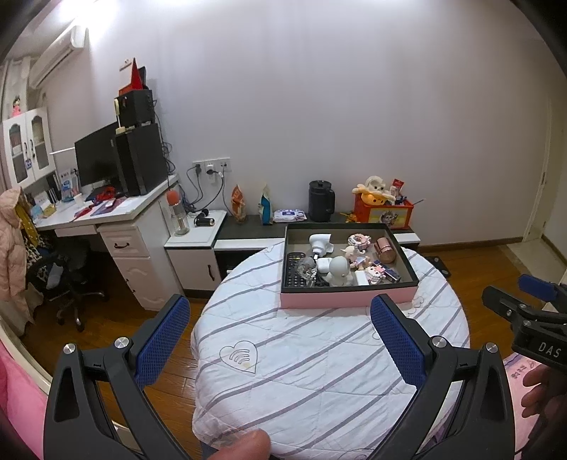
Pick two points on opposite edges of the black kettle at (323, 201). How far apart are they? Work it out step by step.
True size ≈ 15.3 cm
Endpoints: (308, 201), (334, 201)
Size in pixels = 334 - 308 = 26 px
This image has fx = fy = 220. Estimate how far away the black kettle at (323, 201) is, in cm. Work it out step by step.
Distance = focal length · true size / size in pixels = 220 · 15.3 / 26 = 129.5 cm
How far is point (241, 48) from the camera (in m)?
0.886
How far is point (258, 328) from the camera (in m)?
0.371
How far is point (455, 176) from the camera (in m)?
1.206
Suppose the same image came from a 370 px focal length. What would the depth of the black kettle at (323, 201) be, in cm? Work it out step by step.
Distance = focal length · true size / size in pixels = 370 · 15.3 / 26 = 217.7 cm
